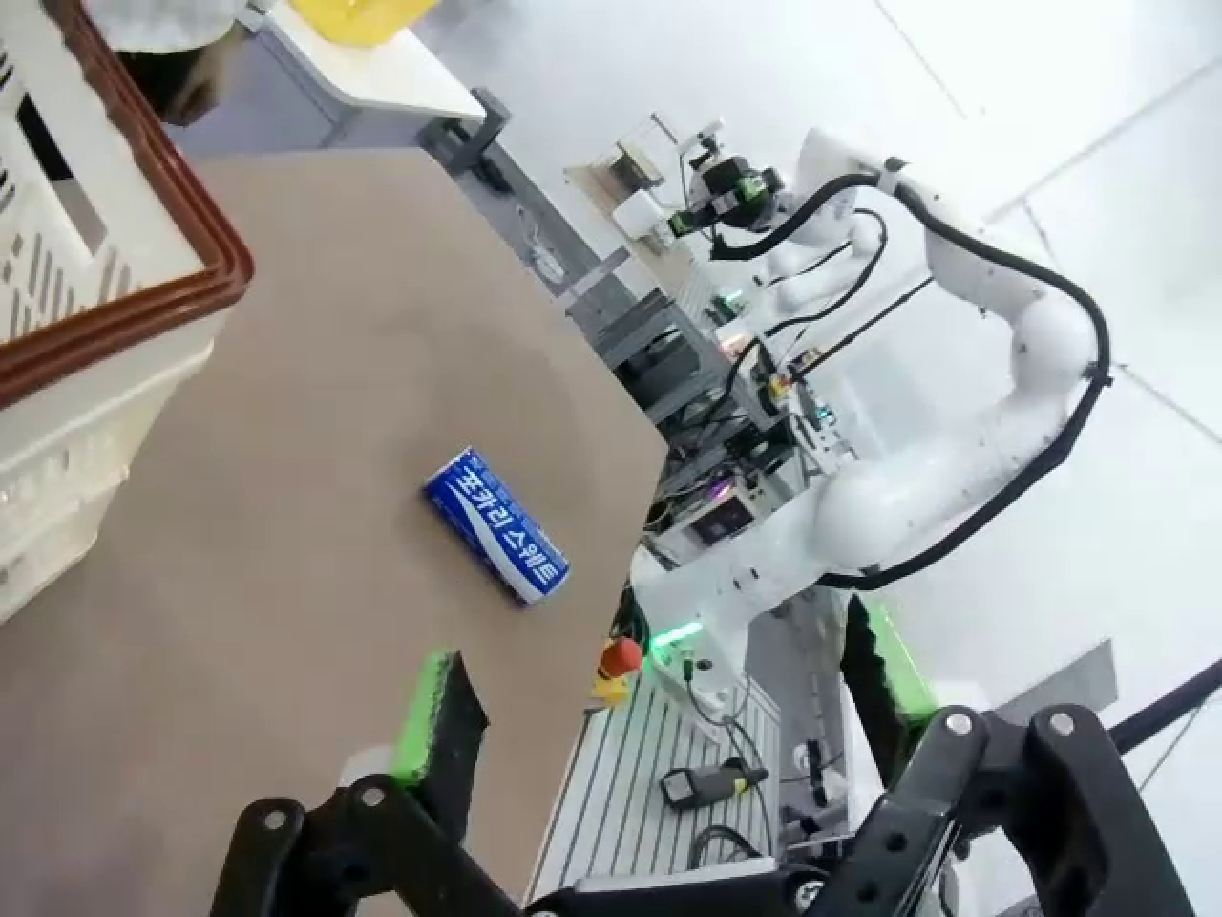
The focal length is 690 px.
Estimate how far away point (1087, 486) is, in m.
3.232
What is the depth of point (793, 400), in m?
2.818
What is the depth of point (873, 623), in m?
0.126
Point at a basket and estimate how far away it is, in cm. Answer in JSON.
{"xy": [125, 268], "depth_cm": 21.1}
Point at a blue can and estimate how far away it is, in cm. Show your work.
Position in the image: (468, 495)
Edges: (445, 467), (550, 593)
Apparent size = sqrt((550 - 445)**2 + (593 - 467)**2) = 164 px
Real size ~ 13.0 cm
Depth = focal length * real size / apparent size = 690 * 13.0 / 164 = 54.7 cm
